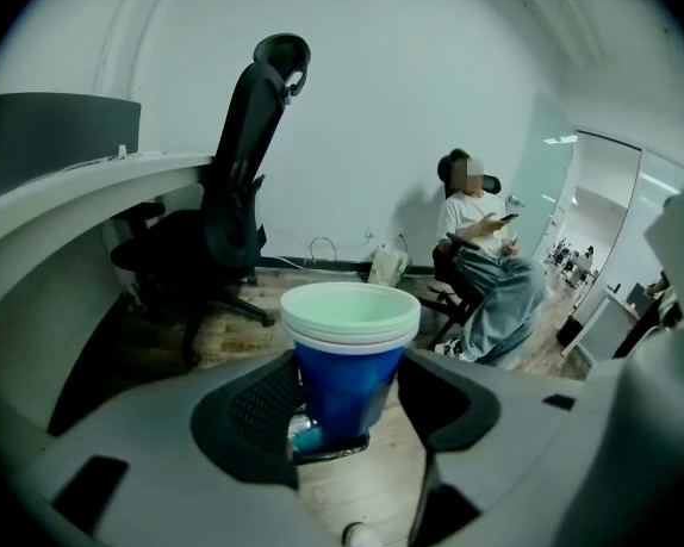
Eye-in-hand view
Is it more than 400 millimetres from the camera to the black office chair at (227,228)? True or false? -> true
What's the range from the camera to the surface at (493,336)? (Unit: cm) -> approximately 52.7 centimetres
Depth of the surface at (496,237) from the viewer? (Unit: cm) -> approximately 81.0 centimetres
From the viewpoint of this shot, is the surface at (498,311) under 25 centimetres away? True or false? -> false
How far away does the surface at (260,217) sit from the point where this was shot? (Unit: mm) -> approximately 695 millimetres
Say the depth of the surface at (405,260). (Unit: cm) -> approximately 113.8 centimetres
